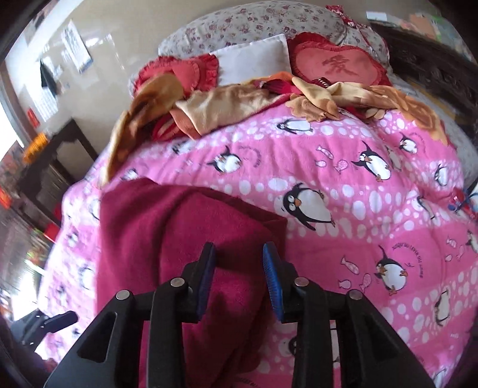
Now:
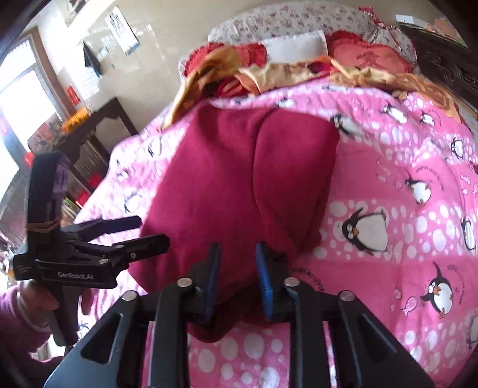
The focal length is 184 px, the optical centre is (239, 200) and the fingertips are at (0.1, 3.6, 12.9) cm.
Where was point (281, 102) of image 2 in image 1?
[220, 160]
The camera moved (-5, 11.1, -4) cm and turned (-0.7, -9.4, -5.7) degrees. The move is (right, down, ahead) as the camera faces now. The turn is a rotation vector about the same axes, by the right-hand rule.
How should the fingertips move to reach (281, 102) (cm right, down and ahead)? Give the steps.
Same point in image 1: (220, 160)
Lens distortion: too large to triangulate
Depth by eye: about 27.5 cm
Right of the camera: about 7.1 cm
Down from the camera: about -16.7 cm
From the fingertips = (right, down, depth) - fingertips = (7.1, -16.7, 27.5) - (0.1, 3.6, 12.9) = (7.0, -20.3, 14.6) cm
Between the fingers? no
